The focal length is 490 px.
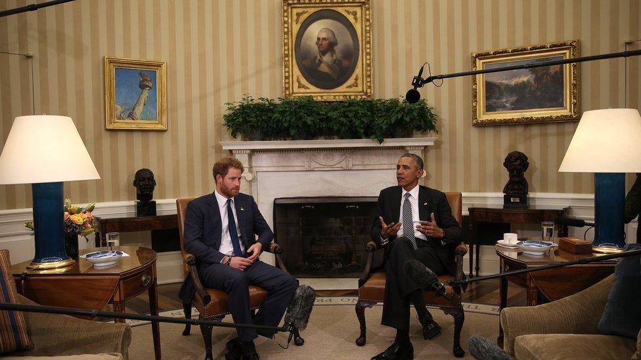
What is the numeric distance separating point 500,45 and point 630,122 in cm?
292

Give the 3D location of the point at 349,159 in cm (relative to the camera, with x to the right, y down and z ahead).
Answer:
(34, -24, 573)

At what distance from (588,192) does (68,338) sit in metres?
5.17

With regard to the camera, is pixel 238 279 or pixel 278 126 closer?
pixel 238 279

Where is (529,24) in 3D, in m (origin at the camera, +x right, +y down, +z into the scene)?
(2.37, -1.77, 5.57)

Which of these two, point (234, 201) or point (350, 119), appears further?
point (350, 119)

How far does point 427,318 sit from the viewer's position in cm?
335

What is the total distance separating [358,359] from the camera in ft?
11.2

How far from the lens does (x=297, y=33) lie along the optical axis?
588 cm

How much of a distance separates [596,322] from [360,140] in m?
3.41

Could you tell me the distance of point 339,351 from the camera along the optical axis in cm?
354

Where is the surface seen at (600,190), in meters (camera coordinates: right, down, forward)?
(1.82, 0.07, 3.18)

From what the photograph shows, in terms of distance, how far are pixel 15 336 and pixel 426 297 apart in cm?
242

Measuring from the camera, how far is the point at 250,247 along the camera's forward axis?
3.71m

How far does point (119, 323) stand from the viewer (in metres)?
2.40

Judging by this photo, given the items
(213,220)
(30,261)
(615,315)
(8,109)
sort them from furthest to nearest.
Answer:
(8,109)
(213,220)
(30,261)
(615,315)

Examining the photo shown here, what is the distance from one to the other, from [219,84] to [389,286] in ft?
11.7

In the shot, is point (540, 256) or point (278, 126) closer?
point (540, 256)

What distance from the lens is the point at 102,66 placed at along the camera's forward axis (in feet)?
18.2

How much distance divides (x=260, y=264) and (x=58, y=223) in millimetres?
1376

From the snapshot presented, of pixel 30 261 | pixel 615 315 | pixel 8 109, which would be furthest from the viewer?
pixel 8 109

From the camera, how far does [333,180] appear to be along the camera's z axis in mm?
5781

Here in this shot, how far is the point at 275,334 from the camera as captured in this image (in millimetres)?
3861
